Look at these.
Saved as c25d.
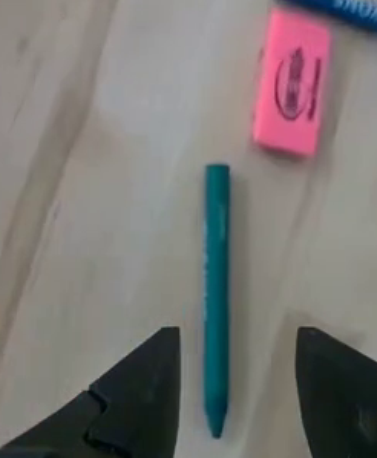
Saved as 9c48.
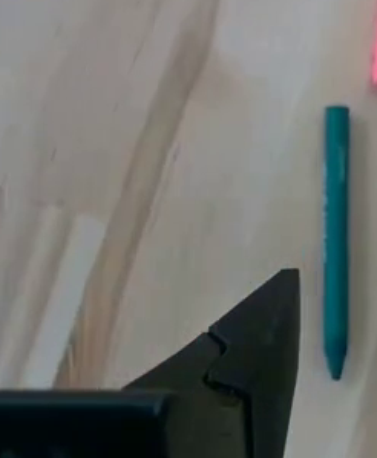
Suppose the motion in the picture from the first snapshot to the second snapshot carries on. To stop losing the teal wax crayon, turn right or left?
right
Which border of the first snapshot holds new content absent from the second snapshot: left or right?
right
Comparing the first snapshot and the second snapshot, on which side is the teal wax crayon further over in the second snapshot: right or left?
right
